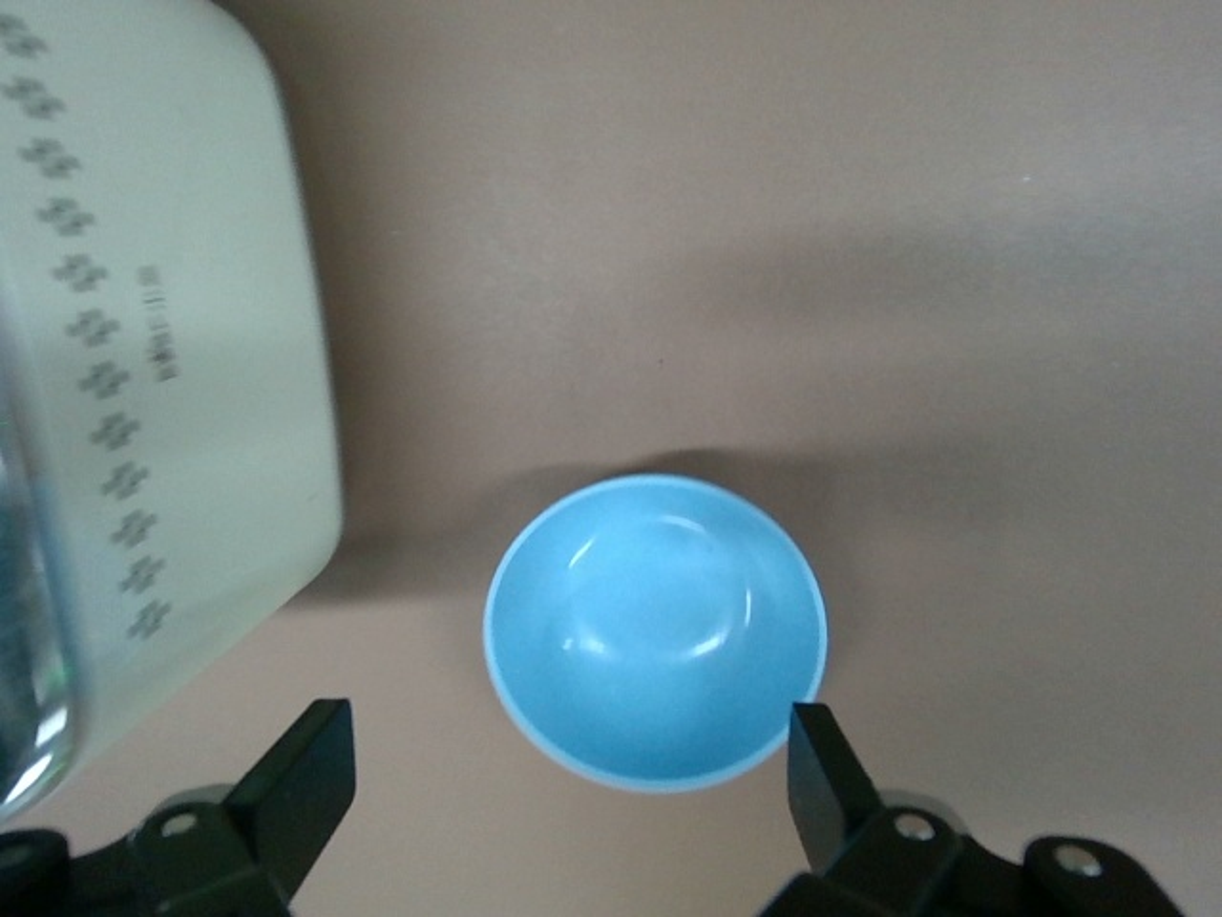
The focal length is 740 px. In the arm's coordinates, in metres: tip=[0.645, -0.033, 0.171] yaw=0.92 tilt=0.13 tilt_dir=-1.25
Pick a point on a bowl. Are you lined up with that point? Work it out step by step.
Bowl: at (655, 625)
Spot straight below the gripper: (619, 542)
Error right in the image ≈ 0.015 m
Error up in the image ≈ -0.039 m
Image right, in the arm's axes = (cos(yaw), sin(yaw)) = (cos(0.92), sin(0.92)) = (0.606, 0.796)
Image up, in the arm's axes = (-sin(yaw), cos(yaw)) = (-0.796, 0.606)
Move = error right * image right + error up * image up = 0.015 * (0.606, 0.796) + (-0.039) * (-0.796, 0.606) = (0.040, -0.012) m
New position = tip + move = (0.645, -0.033) + (0.040, -0.012) = (0.685, -0.045) m
Length of the move = sqrt(0.040^2 + (-0.012)^2) = 0.042 m
Lined up (within 0.02 m)? 0.042 >= 0.02, so no
